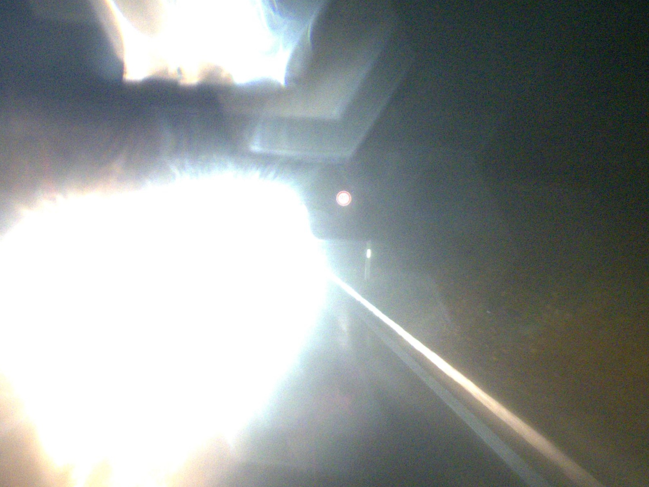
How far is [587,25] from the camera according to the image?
101 ft

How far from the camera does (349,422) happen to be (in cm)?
5772

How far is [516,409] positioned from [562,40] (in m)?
21.2

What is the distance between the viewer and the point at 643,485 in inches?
318

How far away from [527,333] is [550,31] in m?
17.1

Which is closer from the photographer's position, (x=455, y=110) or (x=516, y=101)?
(x=516, y=101)

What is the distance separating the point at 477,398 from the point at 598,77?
19311 millimetres

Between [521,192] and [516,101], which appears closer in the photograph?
[521,192]

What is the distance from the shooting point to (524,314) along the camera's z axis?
673 inches

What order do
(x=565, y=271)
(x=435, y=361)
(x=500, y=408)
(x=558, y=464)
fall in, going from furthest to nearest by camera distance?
(x=565, y=271)
(x=435, y=361)
(x=500, y=408)
(x=558, y=464)

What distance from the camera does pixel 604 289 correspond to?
14.7 m

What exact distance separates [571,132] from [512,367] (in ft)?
48.7

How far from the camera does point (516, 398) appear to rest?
1193cm

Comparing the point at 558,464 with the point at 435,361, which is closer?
the point at 558,464

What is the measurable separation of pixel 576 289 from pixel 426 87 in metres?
28.2

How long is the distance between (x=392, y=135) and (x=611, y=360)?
45103mm

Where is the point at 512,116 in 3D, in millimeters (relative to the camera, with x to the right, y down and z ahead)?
(4283, -2878, 32212)

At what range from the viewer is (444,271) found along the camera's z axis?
22842 millimetres

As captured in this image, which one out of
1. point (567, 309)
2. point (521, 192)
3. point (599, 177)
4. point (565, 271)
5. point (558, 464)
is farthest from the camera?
point (521, 192)

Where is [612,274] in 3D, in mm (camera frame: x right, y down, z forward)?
(3054, 330, 14985)

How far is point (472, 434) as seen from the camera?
36.9 ft

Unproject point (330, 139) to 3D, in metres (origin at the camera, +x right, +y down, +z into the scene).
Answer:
(0.25, -4.26, 57.97)

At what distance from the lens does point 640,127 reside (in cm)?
2115
